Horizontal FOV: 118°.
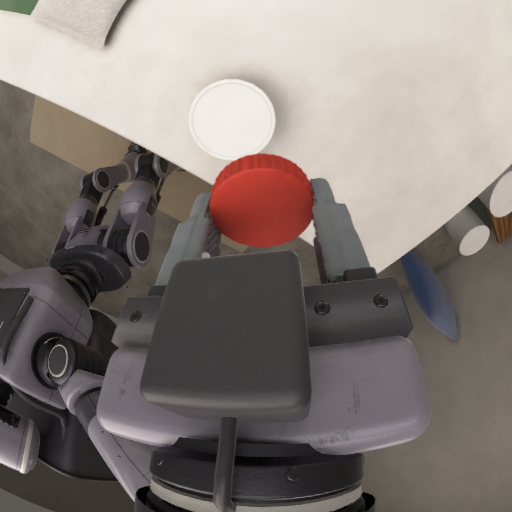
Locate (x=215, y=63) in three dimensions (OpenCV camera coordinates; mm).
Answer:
(-64, -305, 309)

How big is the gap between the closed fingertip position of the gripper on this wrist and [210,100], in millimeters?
235

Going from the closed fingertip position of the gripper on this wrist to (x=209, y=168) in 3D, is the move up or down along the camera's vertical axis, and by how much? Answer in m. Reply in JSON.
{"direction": "up", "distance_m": 0.134}

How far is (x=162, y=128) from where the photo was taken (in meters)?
0.389

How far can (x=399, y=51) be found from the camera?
26.2 centimetres

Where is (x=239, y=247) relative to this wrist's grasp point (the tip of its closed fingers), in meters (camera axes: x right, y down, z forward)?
(-0.121, -0.026, 1.592)

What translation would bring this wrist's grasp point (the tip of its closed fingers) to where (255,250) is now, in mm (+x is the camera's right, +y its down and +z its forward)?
(-8, -6, 1618)

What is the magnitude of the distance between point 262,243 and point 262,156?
5.8 cm

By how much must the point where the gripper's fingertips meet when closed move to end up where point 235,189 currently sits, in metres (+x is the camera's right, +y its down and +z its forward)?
(-0.016, -0.001, -0.028)

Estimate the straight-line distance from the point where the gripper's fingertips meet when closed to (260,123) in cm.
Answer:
22.1

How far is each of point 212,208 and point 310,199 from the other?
0.054m

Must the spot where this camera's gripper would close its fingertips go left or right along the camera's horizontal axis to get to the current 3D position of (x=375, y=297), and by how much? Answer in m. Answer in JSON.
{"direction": "right", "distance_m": 0.030}

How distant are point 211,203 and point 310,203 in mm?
55

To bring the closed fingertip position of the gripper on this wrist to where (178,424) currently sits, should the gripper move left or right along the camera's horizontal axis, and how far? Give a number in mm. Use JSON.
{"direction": "left", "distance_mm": 24}

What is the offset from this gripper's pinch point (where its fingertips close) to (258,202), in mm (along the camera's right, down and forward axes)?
(-3, 4, -21)

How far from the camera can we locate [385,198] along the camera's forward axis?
47.6cm

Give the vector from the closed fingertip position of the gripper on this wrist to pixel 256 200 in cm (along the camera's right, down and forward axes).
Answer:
(-0.5, 0.3, -2.2)

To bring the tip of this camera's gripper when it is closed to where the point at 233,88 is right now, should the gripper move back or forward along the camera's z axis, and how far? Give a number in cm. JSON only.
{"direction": "forward", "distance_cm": 12.4}

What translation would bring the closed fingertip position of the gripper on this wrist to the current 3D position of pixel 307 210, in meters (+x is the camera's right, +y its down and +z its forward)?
(0.024, 0.008, -0.017)

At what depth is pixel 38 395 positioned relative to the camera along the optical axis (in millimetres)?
284
